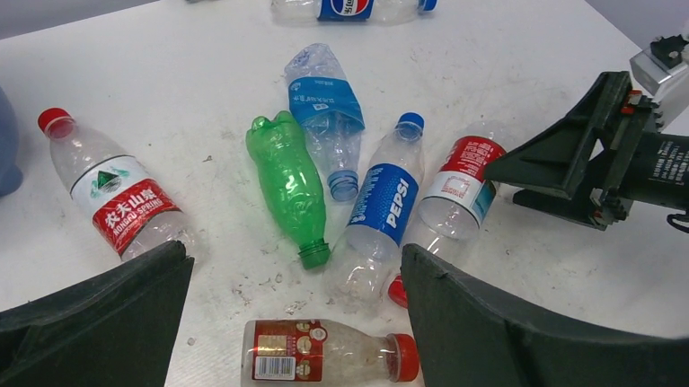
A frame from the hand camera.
Approaching the red cap at <404, 360> to sweep it apart from the green bottle at <275, 140>: come at it from the left or right, in camera terms?
a. right
b. left
b

Putting the green bottle at <275, 140> and the red cap at <404, 360> in a lunchbox without changing their sideways order in the image, on which side does the green bottle at <275, 140> end up: right or left?
a. left
b. right
a

